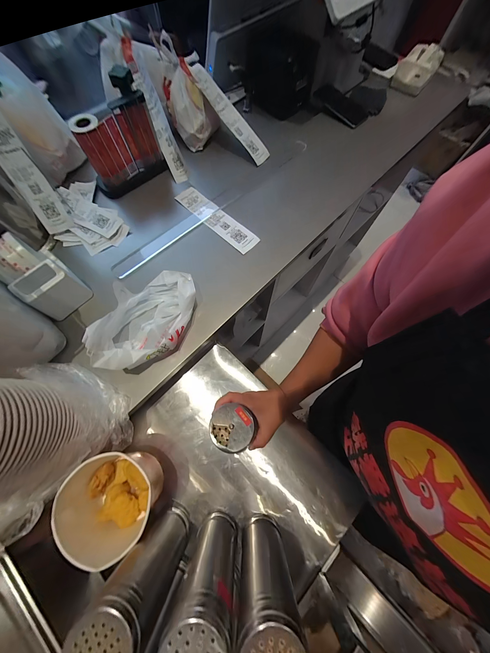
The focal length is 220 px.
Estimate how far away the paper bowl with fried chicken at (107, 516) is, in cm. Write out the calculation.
Edge pixels: (106, 453), (106, 569)
Physical size ≈ 18.1 cm
Size in the image = 569 - 453 = 116 px
Depth = focal length · physical size / size in the image = 220 · 18.1 / 116 = 34.3 cm
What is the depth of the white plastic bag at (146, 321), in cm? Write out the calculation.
Edge pixels: (86, 328), (188, 328)
Physical size ≈ 17.9 cm
Size in the image = 188 - 86 = 102 px
Depth = focal length · physical size / size in the image = 220 · 17.9 / 102 = 38.6 cm
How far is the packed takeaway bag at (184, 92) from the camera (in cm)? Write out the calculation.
Edge pixels: (156, 46), (211, 136)
Physical size ≈ 26.3 cm
Size in the image = √((211 - 156)² + (136 - 46)²) = 105 px
Depth = focal length · physical size / size in the image = 220 · 26.3 / 105 = 55.1 cm
